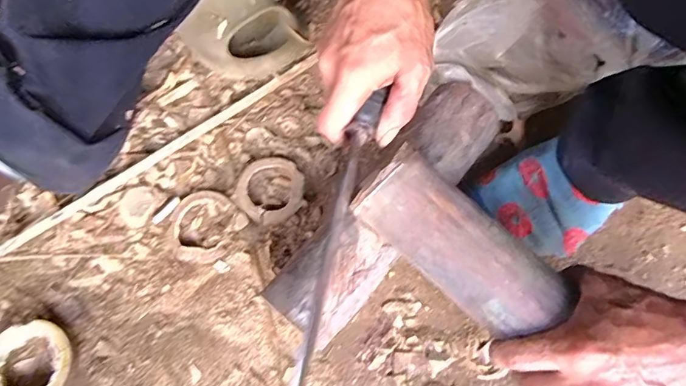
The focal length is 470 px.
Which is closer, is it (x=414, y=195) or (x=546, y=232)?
(x=414, y=195)

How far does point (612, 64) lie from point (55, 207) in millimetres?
564

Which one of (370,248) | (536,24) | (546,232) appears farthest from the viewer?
(536,24)

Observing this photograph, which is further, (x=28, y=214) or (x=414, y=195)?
(x=28, y=214)

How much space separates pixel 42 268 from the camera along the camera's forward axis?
45.2 cm

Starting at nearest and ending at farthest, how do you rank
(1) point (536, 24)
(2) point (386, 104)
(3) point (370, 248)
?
(2) point (386, 104), (3) point (370, 248), (1) point (536, 24)

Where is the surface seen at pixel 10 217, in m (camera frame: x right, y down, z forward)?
(-0.326, 0.024, 0.464)

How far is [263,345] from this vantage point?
16.76 inches

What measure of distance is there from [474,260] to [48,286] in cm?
38.9

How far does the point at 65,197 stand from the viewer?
463 mm

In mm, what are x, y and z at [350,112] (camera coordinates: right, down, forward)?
(5, -56, 330)

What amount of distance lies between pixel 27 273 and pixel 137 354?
0.133 m

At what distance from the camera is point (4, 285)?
44.5cm

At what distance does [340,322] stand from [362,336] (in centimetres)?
4.6

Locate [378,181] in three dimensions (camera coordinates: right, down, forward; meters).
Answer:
(0.027, -0.008, 0.353)

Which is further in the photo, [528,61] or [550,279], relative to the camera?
[528,61]

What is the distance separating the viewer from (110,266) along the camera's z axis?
1.498ft

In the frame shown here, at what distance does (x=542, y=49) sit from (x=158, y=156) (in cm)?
40.9

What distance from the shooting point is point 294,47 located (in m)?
0.483

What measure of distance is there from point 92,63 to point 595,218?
476 mm

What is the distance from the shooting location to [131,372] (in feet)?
1.390

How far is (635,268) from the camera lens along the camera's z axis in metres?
0.442

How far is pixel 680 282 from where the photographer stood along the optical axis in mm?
439
